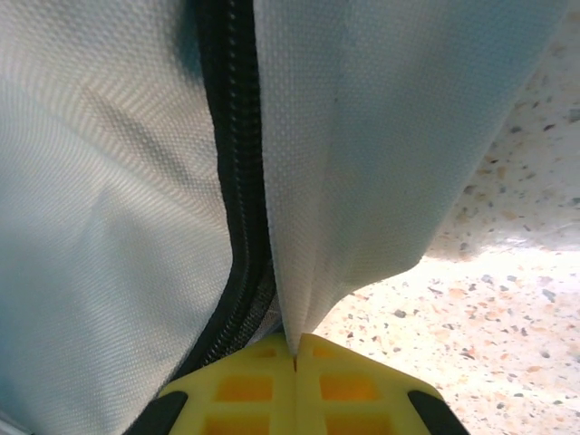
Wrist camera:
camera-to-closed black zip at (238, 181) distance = 6.9 centimetres
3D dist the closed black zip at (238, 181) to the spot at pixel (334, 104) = 2.3 centimetres
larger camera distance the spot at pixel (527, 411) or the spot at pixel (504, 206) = the spot at pixel (527, 411)
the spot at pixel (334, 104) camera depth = 6.7 centimetres
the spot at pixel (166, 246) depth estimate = 10.4 centimetres
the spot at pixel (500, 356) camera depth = 10.9 centimetres
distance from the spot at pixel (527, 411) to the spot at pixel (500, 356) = 2.3 centimetres
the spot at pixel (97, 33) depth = 6.5 centimetres
